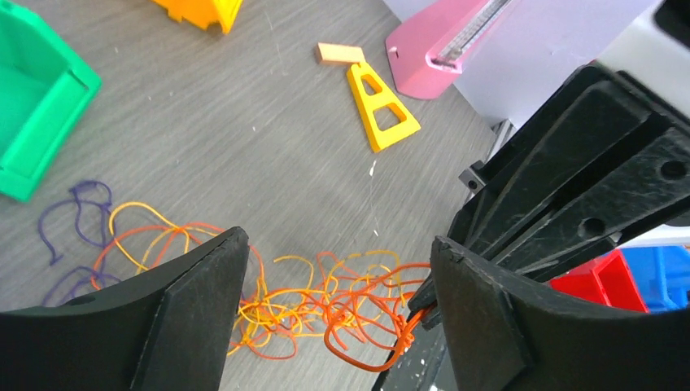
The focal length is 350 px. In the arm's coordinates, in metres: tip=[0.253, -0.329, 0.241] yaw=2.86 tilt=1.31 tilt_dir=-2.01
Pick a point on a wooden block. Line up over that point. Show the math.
Wooden block: pixel (336, 54)
Spot straight below the gripper: (222, 296)
Error right in the image: about 0.110 m
Error up in the image: about 0.329 m
Image right, in the arm's axes = (cos(yaw), sin(yaw)) = (cos(2.86), sin(2.86)) = (-0.961, 0.278)
Image up, in the arm's axes = (-sin(yaw), cos(yaw)) = (-0.278, -0.961)
Move = error right * image right + error up * image up = 0.110 * (-0.961, 0.278) + 0.329 * (-0.278, -0.961) = (-0.197, -0.286) m
New position = tip + move = (0.253, -0.329) + (-0.197, -0.286) = (0.056, -0.615) m
Distance to move = sqrt((-0.197)^2 + (-0.286)^2) = 0.347 m
Lined up before moving (within 0.02 m)? 0.347 >= 0.02, so no
